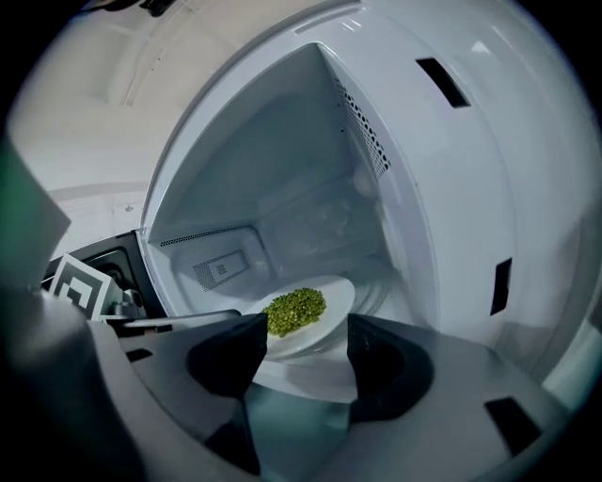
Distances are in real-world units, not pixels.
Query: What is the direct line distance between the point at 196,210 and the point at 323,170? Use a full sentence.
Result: Between the point at 196,210 and the point at 323,170, the distance is 7.6 in.
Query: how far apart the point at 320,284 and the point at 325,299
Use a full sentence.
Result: From the point at 320,284 to the point at 325,299 it is 1.5 in.
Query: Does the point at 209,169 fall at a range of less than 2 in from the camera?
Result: no
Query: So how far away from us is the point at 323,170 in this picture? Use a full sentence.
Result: The camera is separated from the point at 323,170 by 8.2 in.
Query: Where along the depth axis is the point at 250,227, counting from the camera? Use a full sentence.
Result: Along the camera's viewing axis, the point at 250,227 is 14.5 in out.
